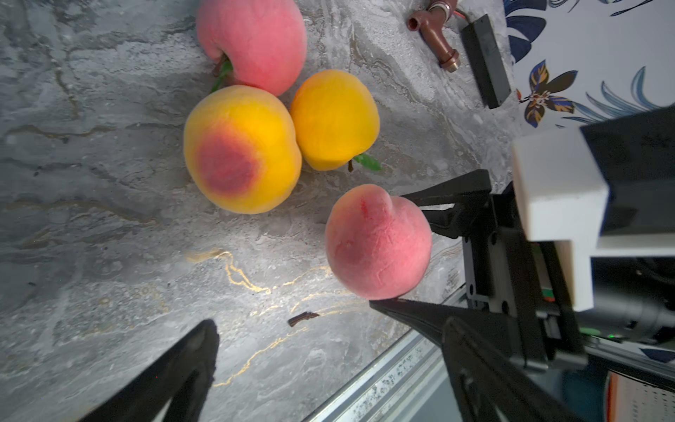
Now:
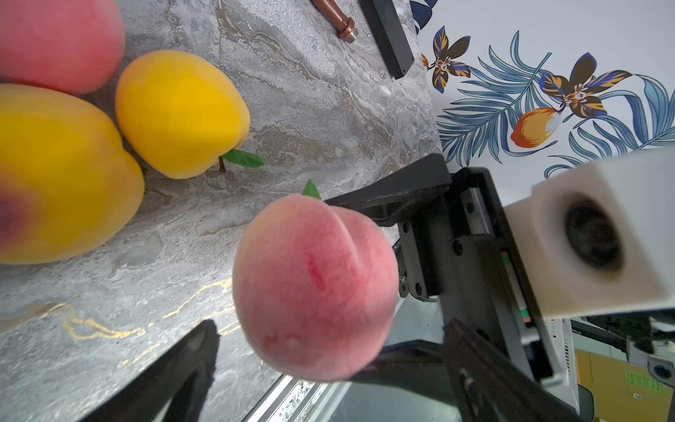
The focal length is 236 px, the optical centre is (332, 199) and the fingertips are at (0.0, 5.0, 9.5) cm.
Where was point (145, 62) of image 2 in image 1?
[322, 77]
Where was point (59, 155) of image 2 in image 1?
[275, 138]
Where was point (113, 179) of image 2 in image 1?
[293, 162]
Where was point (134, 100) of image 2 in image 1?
[311, 105]
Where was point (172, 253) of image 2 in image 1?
[296, 232]
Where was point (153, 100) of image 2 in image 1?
[324, 106]
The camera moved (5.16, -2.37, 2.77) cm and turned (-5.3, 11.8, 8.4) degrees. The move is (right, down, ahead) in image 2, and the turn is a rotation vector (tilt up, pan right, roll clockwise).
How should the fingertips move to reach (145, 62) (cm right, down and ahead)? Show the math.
Same point in image 1: (322, 77)
Lens distortion: small
With the camera's turn undone = (322, 77) rotated by (5.3, -11.8, -8.4) degrees = (249, 49)
Disparity in x = 249 - 145 = 104 px
Pixels from centre = 249 - 332 = -83 px
Depth = (focal length · move right - pixels from centre · move ahead) / disparity = (236 · 5.16 - (-83) · 2.77) / 104 = (1217.76 - (-229.91)) / 104 = 1447.67 / 104 = 13.9 cm
Right of the camera ≈ -11.0 cm
Down from the camera ≈ -7.6 cm
From the fingertips = (right, down, depth) - fingertips = (-11.0, -7.6, 13.9) - (0.0, 5.0, 9.5) = (-11.0, -12.6, 4.4) cm
Would closing now pinch that exact spot? no
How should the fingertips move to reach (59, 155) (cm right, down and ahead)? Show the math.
Same point in image 1: (275, 138)
Lens distortion: small
With the camera's turn undone = (275, 138) rotated by (5.3, -11.8, -8.4) degrees = (206, 122)
Disparity in x = 206 - 59 = 147 px
Pixels from centre = 206 - 332 = -126 px
Depth = (focal length · move right - pixels from centre · move ahead) / disparity = (236 · 5.16 - (-126) · 2.77) / 147 = (1217.76 - (-349.02)) / 147 = 1566.78 / 147 = 10.7 cm
Right of the camera ≈ -12.4 cm
Down from the camera ≈ -1.8 cm
From the fingertips = (right, down, depth) - fingertips = (-12.4, -1.8, 10.7) - (0.0, 5.0, 9.5) = (-12.4, -6.8, 1.2) cm
Would closing now pinch that exact spot? no
